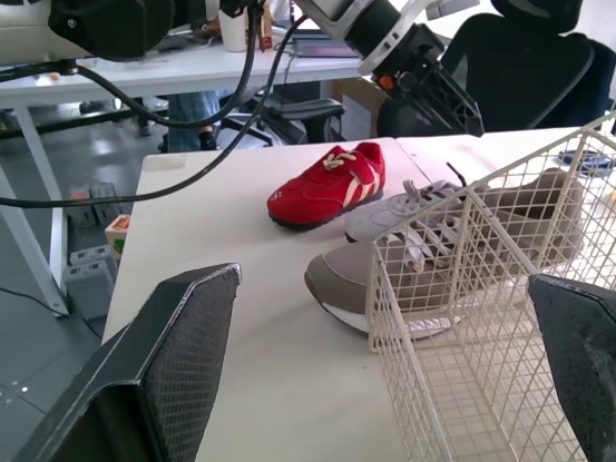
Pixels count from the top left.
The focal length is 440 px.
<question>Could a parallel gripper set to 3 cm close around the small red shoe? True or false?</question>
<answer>False.</answer>
